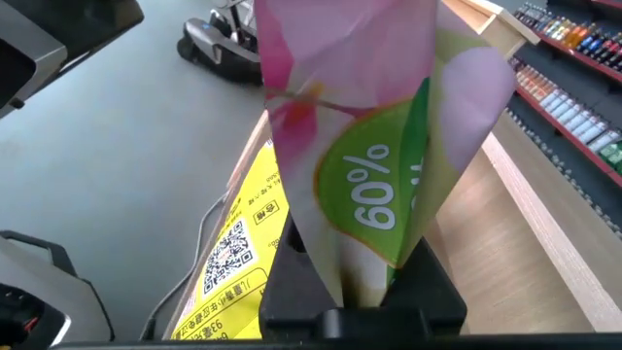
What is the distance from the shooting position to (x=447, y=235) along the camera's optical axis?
2.429 ft

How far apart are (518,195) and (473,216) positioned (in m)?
0.32

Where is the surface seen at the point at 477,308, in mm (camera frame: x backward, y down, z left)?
(-574, 242, -307)

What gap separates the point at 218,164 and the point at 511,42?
130.5 centimetres

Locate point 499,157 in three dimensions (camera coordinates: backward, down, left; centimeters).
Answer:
(-46.5, -2.7, -28.0)

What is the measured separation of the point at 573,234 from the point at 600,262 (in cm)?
3.4

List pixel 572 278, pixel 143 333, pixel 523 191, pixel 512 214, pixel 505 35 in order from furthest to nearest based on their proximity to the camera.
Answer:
pixel 143 333
pixel 505 35
pixel 512 214
pixel 523 191
pixel 572 278

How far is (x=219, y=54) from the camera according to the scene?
2.02m

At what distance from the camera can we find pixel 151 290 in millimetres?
1068

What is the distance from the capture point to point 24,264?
836mm

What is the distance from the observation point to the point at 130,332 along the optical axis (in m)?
0.96

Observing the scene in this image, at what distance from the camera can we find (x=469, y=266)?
637 mm

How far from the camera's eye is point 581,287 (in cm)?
29.0

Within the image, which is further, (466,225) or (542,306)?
(466,225)

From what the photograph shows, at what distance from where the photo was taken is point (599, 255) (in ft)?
1.10

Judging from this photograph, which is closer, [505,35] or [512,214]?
[512,214]

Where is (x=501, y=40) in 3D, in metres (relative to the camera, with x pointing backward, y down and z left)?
(-0.797, -0.345, -0.487)

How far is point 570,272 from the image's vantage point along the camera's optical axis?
0.30m

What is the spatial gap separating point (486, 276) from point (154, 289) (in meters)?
1.01

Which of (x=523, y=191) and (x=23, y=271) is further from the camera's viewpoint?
(x=23, y=271)

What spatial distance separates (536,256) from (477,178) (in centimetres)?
24.5

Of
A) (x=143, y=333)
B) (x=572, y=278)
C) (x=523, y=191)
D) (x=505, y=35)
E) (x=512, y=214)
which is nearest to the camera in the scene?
(x=572, y=278)

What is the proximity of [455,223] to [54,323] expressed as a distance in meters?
1.03
